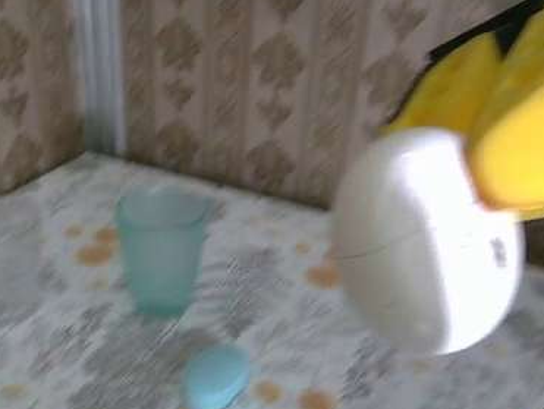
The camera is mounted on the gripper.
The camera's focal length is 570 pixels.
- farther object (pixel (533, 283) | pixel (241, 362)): pixel (533, 283)
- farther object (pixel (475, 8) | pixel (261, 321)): pixel (475, 8)
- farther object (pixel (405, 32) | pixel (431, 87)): pixel (405, 32)
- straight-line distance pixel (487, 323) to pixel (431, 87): 78 millimeters
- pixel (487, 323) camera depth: 120 millimeters
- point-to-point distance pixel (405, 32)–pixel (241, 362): 417 millimeters
